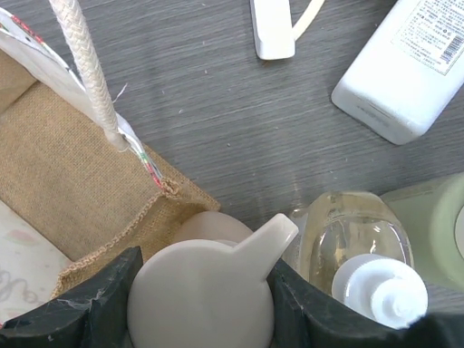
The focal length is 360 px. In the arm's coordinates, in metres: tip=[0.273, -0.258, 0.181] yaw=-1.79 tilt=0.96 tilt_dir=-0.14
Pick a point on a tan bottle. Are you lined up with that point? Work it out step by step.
Tan bottle: at (198, 314)
Where the gripper would land if lowered straight down: (197, 259)
Gap right in the image ≈ 0.005 m
Gap up in the image ≈ -0.015 m
Image right, in the arm's axes = (cos(yaw), sin(yaw)) = (cos(-1.79), sin(-1.79)) = (-0.217, -0.976)
Image up, in the arm's axes = (-sin(yaw), cos(yaw)) = (0.976, -0.217)
Move = gap right × image right + gap up × image up = 0.005 × (-0.217, -0.976) + (-0.015) × (0.976, -0.217) = (-0.016, -0.002) m
Goal = tip + move = (0.273, -0.258) + (-0.016, -0.002) = (0.257, -0.260) m
Length of the move = √((-0.016)² + (-0.002)²) = 0.016 m
Lined up (within 0.02 m)? 0.016 < 0.02, so yes
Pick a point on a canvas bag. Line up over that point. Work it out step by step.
Canvas bag: at (30, 172)
Where the gripper would land if lowered straight down: (197, 259)
Gap right in the image ≈ -0.184 m
Gap up in the image ≈ 0.073 m
Image right, in the arm's axes = (cos(yaw), sin(yaw)) = (cos(-1.79), sin(-1.79)) = (-0.217, -0.976)
Image up, in the arm's axes = (-sin(yaw), cos(yaw)) = (0.976, -0.217)
Move = gap right × image right + gap up × image up = -0.184 × (-0.217, -0.976) + 0.073 × (0.976, -0.217) = (0.111, 0.164) m
Goal = tip + move = (0.273, -0.258) + (0.111, 0.164) = (0.384, -0.094) m
Length of the move = √(0.111² + 0.164²) = 0.198 m
Lined up before moving (within 0.02 m)? 0.198 ≥ 0.02, so no
